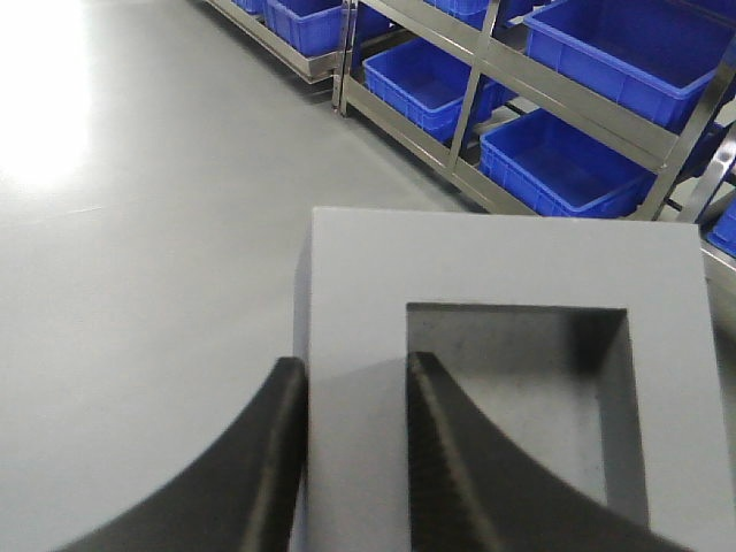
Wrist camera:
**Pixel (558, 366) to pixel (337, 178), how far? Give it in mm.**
Around 1889 millimetres.

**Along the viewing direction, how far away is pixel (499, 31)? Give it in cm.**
Around 160 centimetres.

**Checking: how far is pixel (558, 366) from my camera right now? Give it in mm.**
Around 142 millimetres.

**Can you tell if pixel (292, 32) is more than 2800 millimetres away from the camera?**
No.

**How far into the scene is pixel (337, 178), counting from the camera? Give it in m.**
Around 2.01 metres.

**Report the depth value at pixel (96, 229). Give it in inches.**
Around 66 inches.

